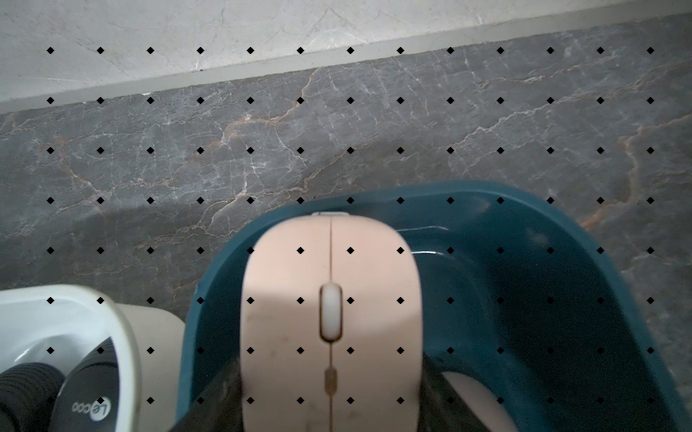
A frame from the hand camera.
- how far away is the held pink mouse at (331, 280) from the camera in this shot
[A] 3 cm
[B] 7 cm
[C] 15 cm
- B
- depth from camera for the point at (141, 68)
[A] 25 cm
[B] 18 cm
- A
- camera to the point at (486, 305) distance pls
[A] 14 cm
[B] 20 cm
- A
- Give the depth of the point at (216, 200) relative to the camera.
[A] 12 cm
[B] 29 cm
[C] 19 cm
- C
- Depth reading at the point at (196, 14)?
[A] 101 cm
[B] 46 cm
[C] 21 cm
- C
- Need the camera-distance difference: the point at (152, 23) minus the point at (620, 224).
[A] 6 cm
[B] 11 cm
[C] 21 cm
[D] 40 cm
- A
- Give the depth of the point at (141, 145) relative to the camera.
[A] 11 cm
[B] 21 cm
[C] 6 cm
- B
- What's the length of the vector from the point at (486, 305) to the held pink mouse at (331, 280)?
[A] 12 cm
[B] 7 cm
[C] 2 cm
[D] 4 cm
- A
